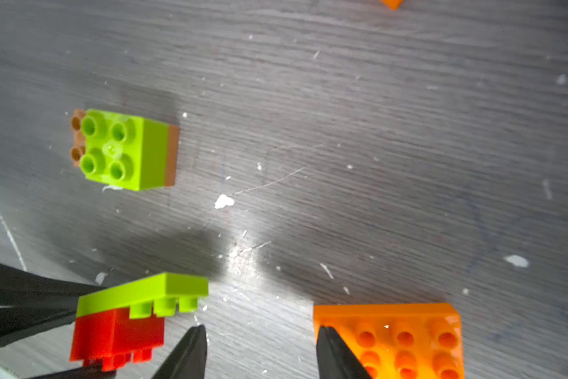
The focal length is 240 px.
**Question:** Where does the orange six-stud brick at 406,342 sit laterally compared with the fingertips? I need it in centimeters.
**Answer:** 6.0 centimeters right

